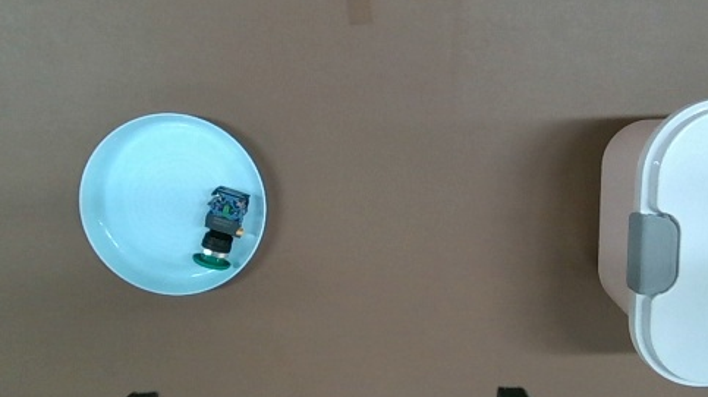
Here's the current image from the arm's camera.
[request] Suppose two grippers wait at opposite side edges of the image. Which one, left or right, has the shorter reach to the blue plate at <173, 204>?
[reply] left
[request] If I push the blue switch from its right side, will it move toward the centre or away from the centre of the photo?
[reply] away from the centre
